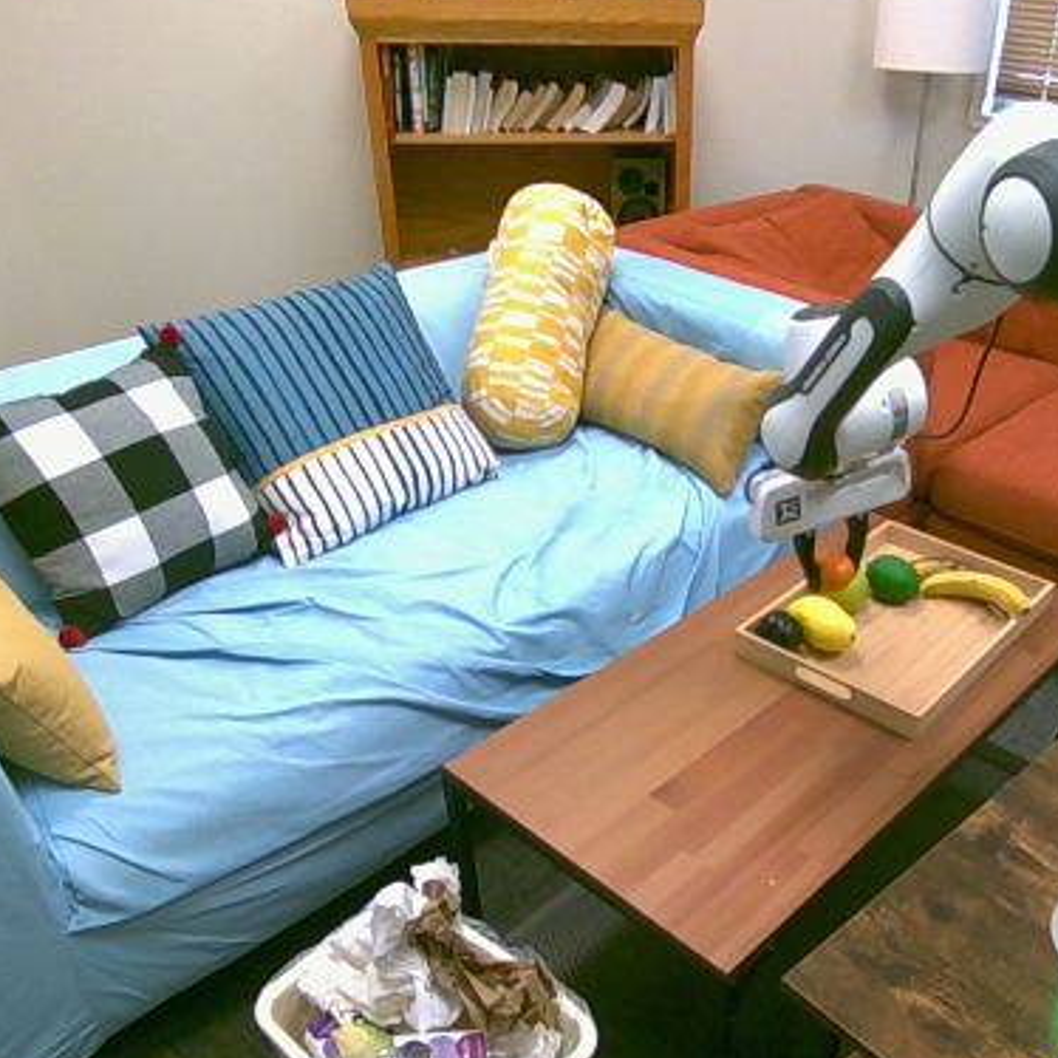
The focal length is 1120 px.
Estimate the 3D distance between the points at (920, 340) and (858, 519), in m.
0.387
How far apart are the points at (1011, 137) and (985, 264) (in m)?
0.099
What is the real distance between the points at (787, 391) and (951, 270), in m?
0.228
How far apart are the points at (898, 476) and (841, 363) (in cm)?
32.4
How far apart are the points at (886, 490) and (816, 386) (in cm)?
29.8
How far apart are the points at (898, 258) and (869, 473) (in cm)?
37.2
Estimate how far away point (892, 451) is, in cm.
129.0
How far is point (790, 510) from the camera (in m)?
1.301
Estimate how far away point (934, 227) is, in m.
0.937
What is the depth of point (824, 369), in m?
1.052
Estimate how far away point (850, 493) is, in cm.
131.8
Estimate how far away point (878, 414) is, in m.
1.128
